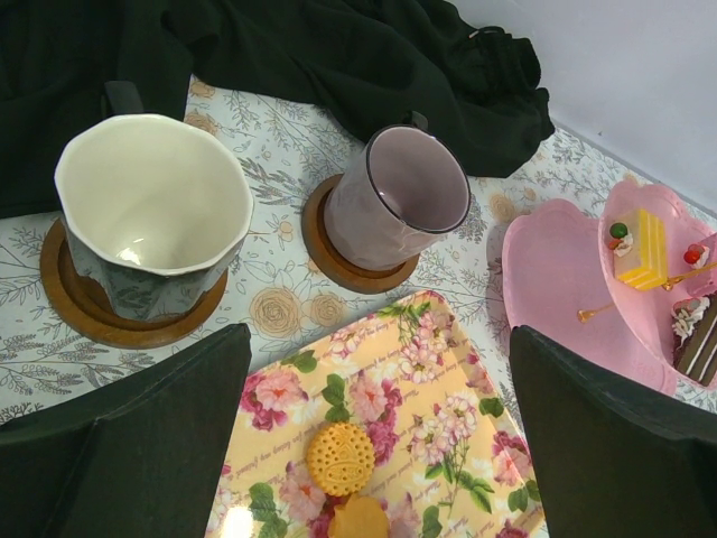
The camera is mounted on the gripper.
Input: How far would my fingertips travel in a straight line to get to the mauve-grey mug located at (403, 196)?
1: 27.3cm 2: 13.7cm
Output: 1
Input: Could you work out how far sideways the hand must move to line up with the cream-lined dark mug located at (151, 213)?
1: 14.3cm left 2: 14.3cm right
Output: 1
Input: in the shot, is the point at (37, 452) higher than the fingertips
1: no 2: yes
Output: 1
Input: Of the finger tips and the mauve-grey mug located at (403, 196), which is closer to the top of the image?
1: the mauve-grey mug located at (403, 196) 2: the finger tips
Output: 1
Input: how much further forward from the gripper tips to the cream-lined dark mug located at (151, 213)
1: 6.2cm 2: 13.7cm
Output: 2
